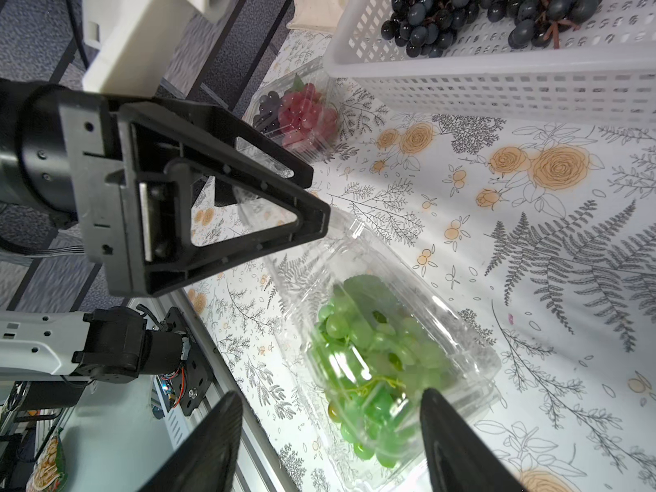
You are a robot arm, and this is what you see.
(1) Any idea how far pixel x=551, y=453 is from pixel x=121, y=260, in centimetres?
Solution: 27.4 cm.
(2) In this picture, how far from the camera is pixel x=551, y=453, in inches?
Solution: 7.3 in.
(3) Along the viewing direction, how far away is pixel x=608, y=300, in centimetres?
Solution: 19.5 cm.
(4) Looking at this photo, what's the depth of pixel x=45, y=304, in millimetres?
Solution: 567 mm.
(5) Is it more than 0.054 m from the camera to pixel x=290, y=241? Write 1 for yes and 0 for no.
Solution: 1
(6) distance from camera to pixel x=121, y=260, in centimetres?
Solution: 10.2 cm.
